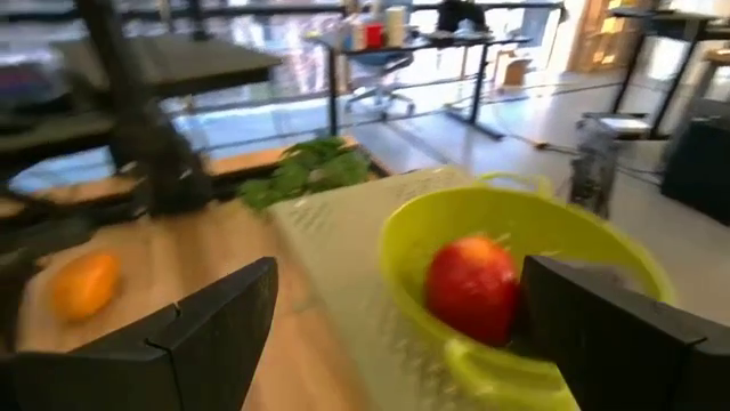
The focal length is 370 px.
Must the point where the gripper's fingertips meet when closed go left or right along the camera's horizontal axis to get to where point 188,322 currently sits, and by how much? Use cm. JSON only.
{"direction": "left", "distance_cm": 4.3}

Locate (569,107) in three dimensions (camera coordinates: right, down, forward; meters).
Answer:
(2.097, -1.047, 3.896)

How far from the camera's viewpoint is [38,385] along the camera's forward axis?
3.7cm

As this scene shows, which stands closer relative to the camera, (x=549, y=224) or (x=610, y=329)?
(x=610, y=329)

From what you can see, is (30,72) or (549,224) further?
(30,72)

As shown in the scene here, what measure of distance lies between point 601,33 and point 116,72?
5695 mm

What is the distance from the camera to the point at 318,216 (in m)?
0.36

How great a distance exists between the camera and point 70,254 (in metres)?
0.53

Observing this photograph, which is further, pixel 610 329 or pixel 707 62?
pixel 707 62

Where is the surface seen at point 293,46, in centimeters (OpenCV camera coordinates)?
(-76.8, -155.4, 356.5)

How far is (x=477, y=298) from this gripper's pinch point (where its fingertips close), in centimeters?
10.5

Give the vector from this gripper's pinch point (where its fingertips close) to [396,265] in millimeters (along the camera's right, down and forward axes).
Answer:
(4, 18, 120)

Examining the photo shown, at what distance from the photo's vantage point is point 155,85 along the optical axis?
82.1 cm

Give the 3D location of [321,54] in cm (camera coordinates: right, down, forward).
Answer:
(-51.6, -152.0, 367.5)

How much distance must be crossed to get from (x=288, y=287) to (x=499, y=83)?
4.34 m

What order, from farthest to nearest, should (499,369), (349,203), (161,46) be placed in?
(161,46) > (349,203) > (499,369)

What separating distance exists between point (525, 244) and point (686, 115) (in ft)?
9.77

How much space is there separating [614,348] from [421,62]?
13.655 feet

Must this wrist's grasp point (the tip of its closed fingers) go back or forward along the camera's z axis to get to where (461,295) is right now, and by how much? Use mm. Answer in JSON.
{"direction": "forward", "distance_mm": 93}

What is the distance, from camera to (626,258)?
0.22 meters

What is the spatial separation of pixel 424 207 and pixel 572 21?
17.812ft

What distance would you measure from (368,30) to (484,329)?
7.774ft

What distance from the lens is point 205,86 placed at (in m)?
0.90

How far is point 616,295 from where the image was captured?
7.7 cm

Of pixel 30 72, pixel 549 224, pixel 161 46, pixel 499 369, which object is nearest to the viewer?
pixel 499 369

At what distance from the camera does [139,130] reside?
53.6cm

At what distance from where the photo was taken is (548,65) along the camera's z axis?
472.8 cm
